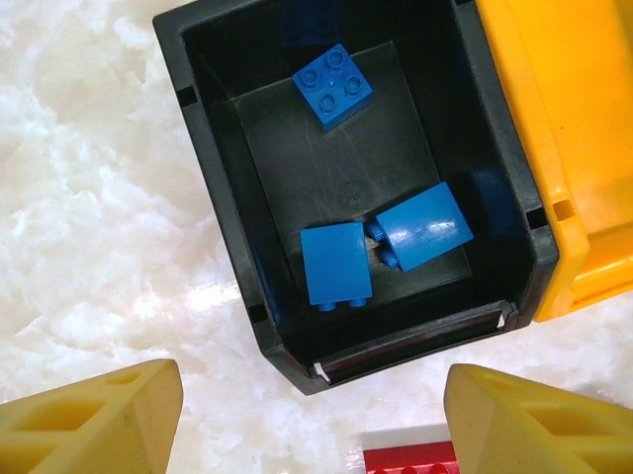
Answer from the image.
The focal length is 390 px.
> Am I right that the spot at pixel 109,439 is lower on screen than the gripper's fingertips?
Yes.
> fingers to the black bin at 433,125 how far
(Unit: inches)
6.2 inches.
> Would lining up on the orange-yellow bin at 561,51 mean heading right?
Yes.
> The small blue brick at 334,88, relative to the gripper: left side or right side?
Right.
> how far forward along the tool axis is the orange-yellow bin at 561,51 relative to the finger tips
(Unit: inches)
6.8 inches.
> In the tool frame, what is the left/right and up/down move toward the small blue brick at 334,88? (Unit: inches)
Right by 0.4 inches, up by 2.1 inches.
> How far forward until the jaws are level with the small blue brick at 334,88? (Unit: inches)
5.9 inches.
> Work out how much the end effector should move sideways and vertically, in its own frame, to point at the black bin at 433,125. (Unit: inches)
Right by 2.5 inches, up by 1.4 inches.
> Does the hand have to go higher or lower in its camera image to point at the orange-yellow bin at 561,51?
Up.
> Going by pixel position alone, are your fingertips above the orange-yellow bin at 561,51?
No.
